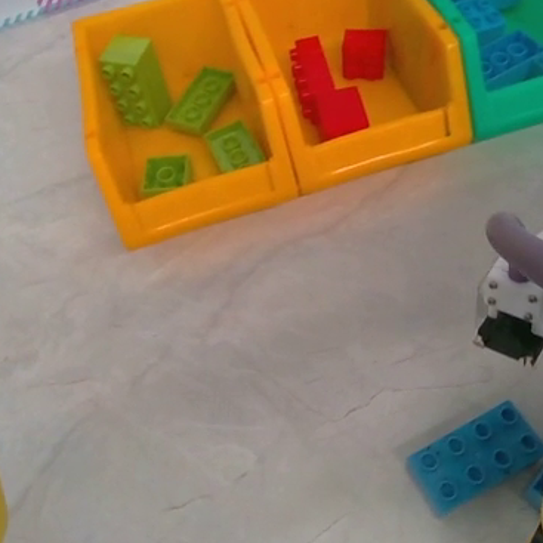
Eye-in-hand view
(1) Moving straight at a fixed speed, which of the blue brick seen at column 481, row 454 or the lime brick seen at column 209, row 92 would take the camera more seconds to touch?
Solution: the lime brick
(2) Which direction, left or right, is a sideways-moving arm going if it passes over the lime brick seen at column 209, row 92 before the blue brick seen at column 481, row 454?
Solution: right
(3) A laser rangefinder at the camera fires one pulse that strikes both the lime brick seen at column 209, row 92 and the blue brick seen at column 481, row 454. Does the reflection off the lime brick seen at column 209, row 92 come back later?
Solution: yes
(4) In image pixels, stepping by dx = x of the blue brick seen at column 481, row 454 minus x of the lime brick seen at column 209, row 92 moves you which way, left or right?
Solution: right
